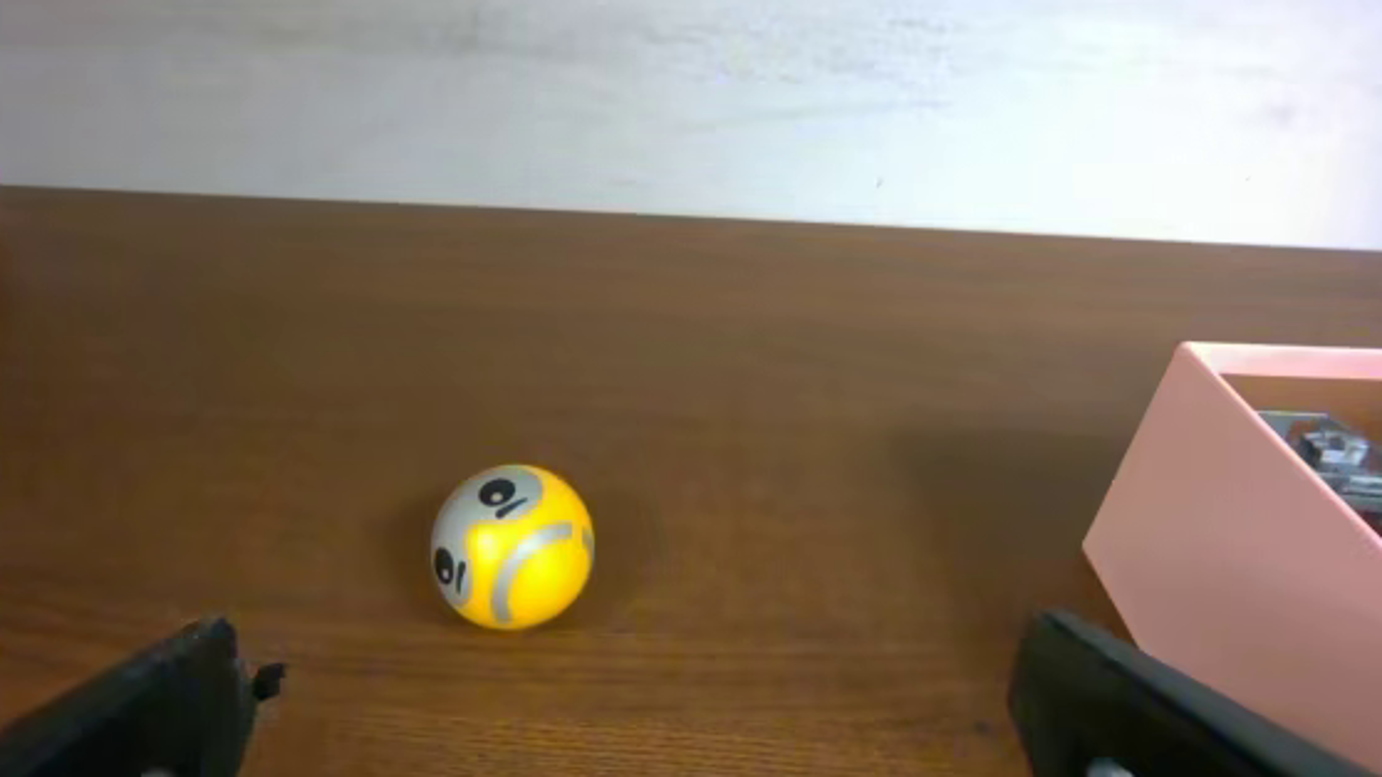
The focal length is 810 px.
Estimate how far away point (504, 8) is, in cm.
55.1
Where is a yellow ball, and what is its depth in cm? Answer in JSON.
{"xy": [513, 530], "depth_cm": 26.8}
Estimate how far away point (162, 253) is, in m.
0.549
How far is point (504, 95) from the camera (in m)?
0.582
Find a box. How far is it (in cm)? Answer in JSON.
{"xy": [1266, 595], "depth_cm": 23.7}
